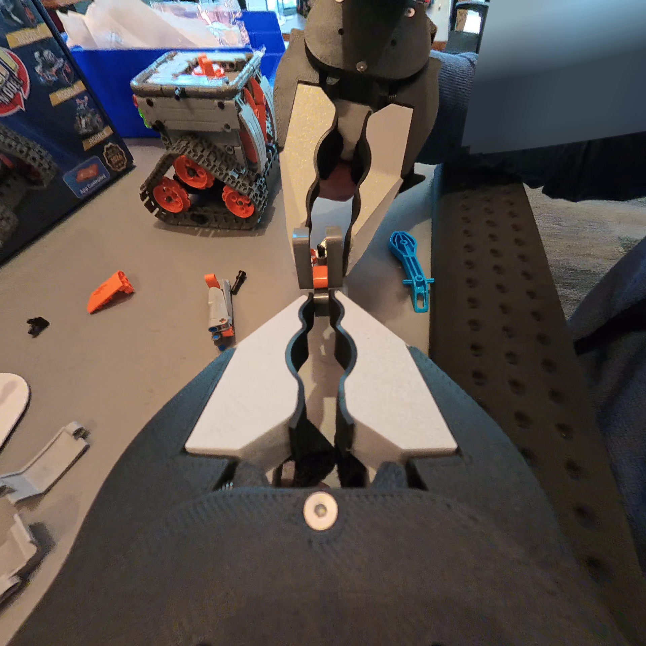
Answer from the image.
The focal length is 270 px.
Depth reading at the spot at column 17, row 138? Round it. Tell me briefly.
About 26 cm from the camera.
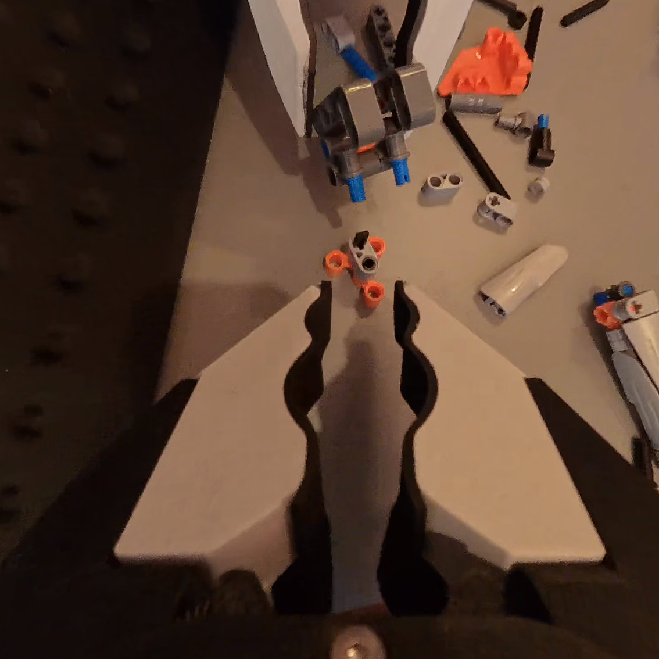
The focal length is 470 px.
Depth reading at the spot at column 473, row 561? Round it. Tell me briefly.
About 7 cm from the camera.
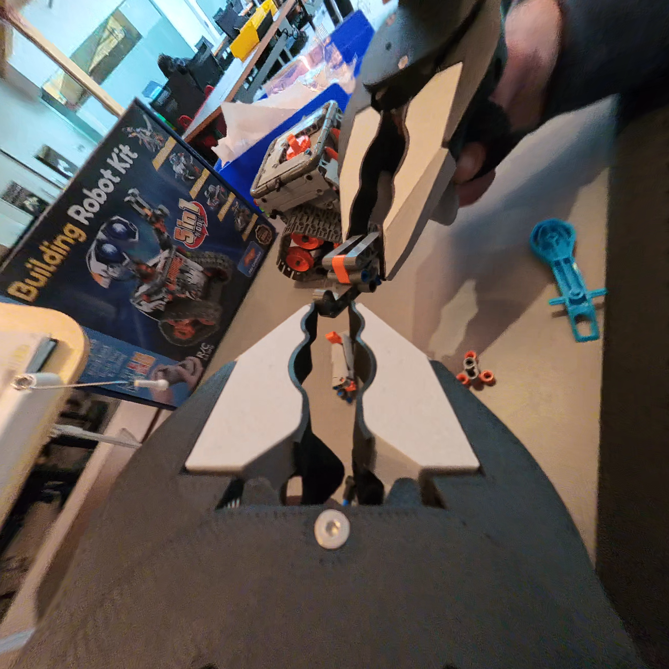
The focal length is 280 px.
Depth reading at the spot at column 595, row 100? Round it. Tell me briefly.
About 19 cm from the camera.
